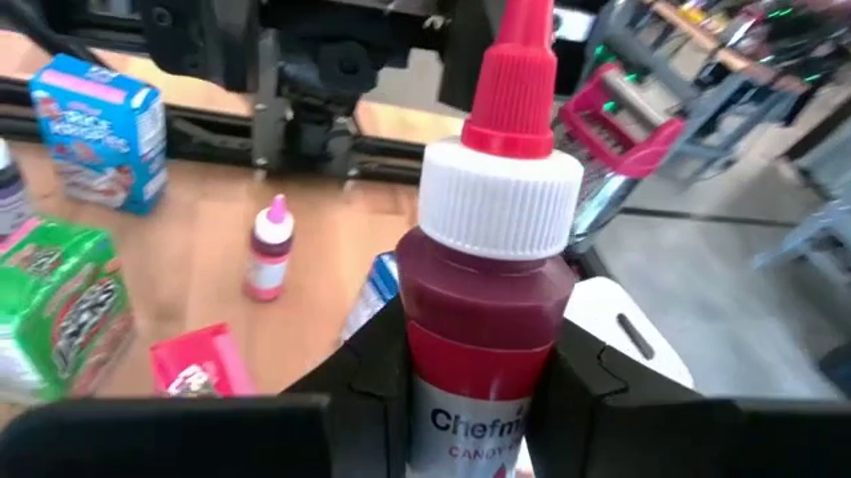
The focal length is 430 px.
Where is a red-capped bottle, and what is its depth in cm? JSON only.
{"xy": [486, 276], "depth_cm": 7.0}
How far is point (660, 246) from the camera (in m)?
2.446
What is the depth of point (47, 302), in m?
0.229
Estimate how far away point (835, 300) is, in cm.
269.6
